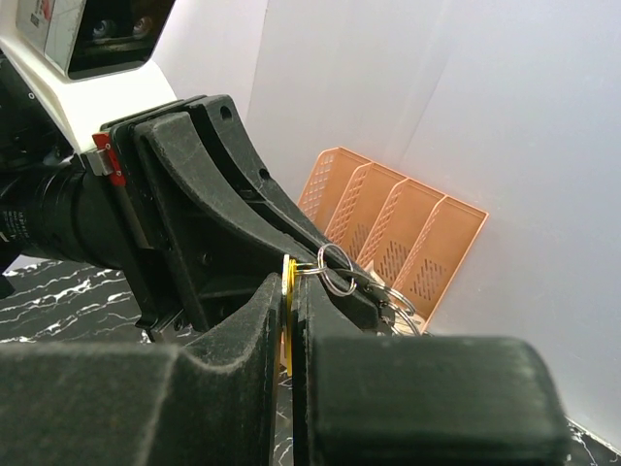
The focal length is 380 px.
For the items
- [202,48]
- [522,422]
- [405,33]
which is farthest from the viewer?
[202,48]

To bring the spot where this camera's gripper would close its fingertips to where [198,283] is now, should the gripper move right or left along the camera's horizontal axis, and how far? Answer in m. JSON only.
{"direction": "left", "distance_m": 0.041}

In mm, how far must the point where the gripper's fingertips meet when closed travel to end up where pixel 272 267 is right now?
18

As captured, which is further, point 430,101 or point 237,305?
point 430,101

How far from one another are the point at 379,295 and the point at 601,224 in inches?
24.47

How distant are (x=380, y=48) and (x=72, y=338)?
72.9cm

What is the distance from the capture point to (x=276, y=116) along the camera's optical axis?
90.8cm

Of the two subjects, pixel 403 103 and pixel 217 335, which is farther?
pixel 403 103

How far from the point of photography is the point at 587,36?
0.562 metres

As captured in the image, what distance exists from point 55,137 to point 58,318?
504 millimetres

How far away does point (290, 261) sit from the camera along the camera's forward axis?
0.486 feet

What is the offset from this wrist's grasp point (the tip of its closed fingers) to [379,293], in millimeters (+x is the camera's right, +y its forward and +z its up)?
(38, 18, -8)

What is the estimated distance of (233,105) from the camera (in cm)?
17.3

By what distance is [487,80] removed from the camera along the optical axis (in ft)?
2.129

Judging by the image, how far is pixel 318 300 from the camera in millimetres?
112

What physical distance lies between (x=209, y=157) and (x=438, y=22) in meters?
0.674

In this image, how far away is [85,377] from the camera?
1.27 inches

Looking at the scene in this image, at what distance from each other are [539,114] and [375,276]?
16.63 inches

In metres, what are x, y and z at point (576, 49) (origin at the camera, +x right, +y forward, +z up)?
(0.403, 0.573, 0.284)

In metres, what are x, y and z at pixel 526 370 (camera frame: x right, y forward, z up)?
(0.019, 0.033, -0.012)

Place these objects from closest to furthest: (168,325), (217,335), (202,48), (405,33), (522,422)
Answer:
(522,422) → (217,335) → (168,325) → (405,33) → (202,48)

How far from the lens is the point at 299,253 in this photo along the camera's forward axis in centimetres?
15.9

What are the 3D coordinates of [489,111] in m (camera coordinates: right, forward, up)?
(0.310, 0.660, 0.218)

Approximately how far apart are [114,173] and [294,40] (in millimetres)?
801

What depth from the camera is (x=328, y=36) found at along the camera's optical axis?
0.785m

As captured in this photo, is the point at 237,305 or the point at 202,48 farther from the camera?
the point at 202,48

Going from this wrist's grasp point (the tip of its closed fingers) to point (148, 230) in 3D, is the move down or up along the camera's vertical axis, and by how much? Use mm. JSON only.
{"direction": "up", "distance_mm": 19}
